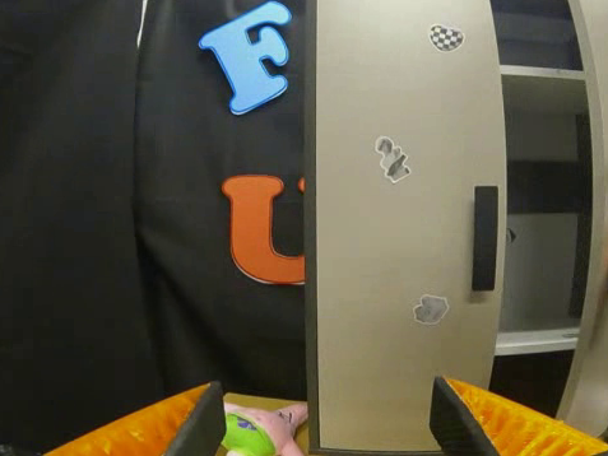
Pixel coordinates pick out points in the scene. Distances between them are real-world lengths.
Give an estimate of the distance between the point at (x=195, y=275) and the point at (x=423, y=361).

29 inches

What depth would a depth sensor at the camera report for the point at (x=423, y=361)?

21 inches

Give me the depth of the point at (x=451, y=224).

20 inches

